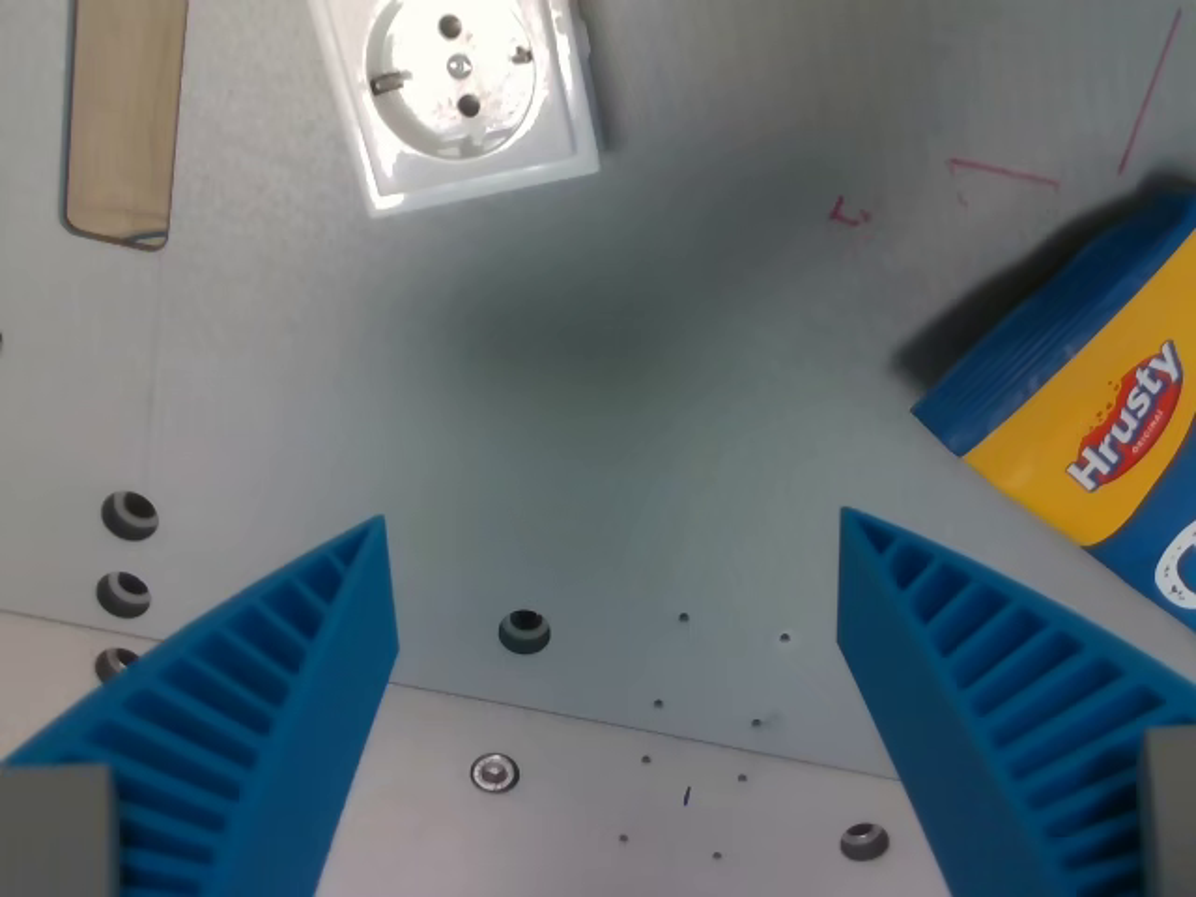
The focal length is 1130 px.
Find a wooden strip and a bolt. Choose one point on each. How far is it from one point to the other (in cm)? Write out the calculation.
Wooden strip: at (122, 114), depth ≈ 32.3 cm
Bolt: at (494, 770), depth ≈ 41.4 cm
Offset in the image plane ≈ 23.1 cm
Depth offset = 41.4 - 32.3 = 9.1 cm
Straight-line distance = √(offset in the image plane² + depth offset²) = √(23.1² + 9.1²) = 24.8 cm
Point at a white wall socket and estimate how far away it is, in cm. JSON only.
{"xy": [464, 88], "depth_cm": 28.8}
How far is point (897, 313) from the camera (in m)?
0.347
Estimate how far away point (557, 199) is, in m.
0.333
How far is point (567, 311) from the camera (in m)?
0.346
